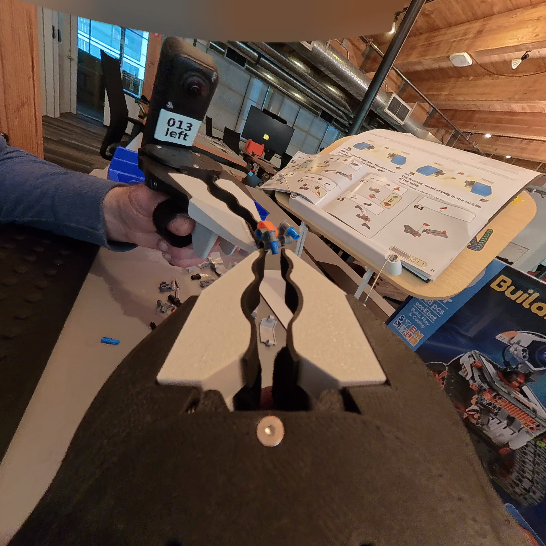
(1) Range to pixel x=42, y=50?
Solution: 321.3 cm.
(2) Find the depth of pixel x=264, y=500.
Solution: 4.0 cm.
(3) Estimate the distance from the camera to pixel x=198, y=121.
Solution: 22.5 cm.
(4) Out of pixel x=223, y=320 and pixel x=0, y=458, which is closer in?
Solution: Pixel x=223, y=320.
(5) pixel x=122, y=192 or pixel x=353, y=379 nearer to camera
Solution: Pixel x=353, y=379.
(6) How far would I have to move to get from pixel x=353, y=379 to pixel x=122, y=192 in a straight line?
Solution: 27.7 cm.
